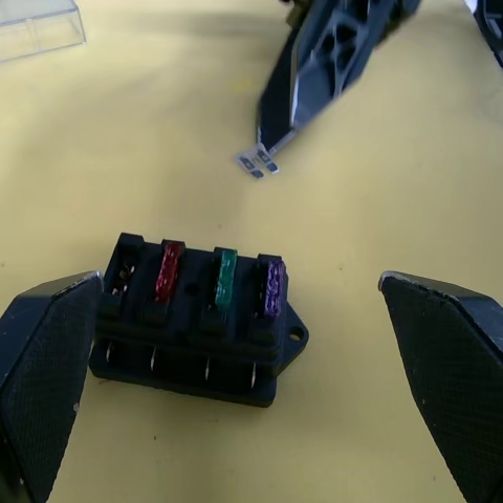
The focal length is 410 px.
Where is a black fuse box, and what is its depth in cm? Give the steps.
Pixel: (195, 322)
Edges: (190, 394), (216, 248)
Apparent span = √((216 − 190)² + (394 − 248)²) = 148 px
Actual span ≈ 4.7 cm
Distance = focal length × actual span / apparent span = 410 × 4.7 / 148 = 13.0 cm
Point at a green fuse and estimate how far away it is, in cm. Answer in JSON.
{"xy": [227, 262], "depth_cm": 12.6}
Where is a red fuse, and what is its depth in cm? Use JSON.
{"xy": [165, 285], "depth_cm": 12.1}
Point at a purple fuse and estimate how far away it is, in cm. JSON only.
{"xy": [277, 266], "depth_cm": 12.5}
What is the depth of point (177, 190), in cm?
19.3
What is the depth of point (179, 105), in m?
0.23
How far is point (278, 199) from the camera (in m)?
0.19
